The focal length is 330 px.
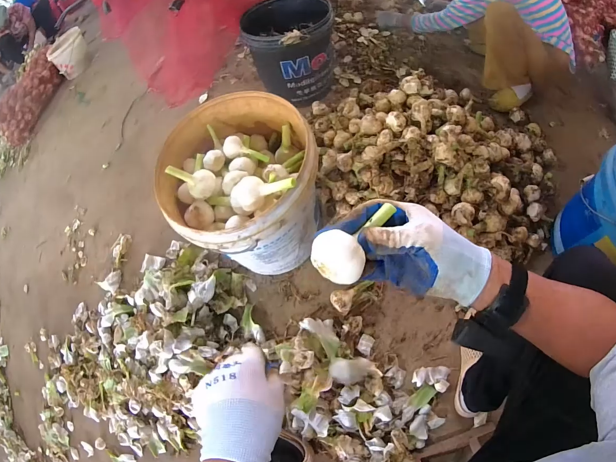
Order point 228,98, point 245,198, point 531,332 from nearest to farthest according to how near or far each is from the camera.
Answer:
1. point 531,332
2. point 245,198
3. point 228,98

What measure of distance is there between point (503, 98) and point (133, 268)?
1450mm

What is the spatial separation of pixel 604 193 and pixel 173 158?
3.184 ft

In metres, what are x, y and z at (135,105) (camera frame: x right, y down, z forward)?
(-0.814, -0.580, 1.282)

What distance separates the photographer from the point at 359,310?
79.6cm

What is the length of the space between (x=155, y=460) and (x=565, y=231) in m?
1.434

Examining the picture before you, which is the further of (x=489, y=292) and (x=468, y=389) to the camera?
(x=468, y=389)

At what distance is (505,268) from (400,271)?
11.8cm

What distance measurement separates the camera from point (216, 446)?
23.3cm

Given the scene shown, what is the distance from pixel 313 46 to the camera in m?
0.845

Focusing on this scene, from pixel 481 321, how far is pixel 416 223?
12.9cm

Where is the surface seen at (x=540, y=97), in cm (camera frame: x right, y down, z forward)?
(90.1, -54.9, 97.2)

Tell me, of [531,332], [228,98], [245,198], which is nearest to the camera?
[531,332]

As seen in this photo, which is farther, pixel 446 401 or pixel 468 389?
pixel 446 401

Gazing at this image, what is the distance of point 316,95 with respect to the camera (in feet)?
3.531

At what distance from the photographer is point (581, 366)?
24.1 centimetres

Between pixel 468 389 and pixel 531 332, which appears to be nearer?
pixel 531 332

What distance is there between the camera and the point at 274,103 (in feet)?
2.125

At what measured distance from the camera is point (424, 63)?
3.719 ft

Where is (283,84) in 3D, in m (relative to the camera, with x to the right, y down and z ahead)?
(-0.091, -0.476, 0.984)

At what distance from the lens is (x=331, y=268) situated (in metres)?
0.299

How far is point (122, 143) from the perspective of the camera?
3.960 feet

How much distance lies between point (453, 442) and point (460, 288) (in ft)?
1.979
